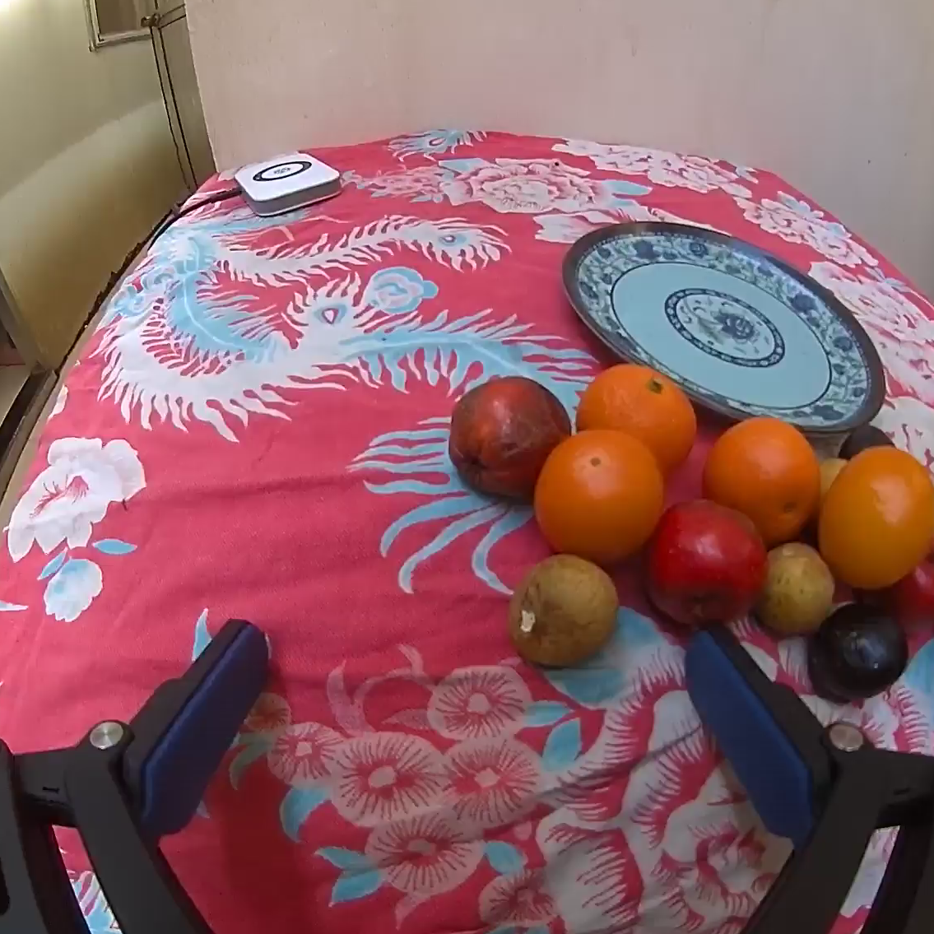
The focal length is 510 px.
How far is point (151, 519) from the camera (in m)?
0.134
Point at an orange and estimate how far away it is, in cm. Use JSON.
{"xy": [599, 498], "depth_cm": 10.4}
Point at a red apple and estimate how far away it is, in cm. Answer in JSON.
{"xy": [708, 554], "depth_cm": 10.0}
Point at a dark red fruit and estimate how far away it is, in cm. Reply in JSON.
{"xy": [507, 424], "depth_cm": 12.1}
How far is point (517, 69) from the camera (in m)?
0.318
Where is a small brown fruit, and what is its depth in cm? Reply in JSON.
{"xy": [567, 602], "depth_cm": 10.0}
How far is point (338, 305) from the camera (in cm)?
19.9
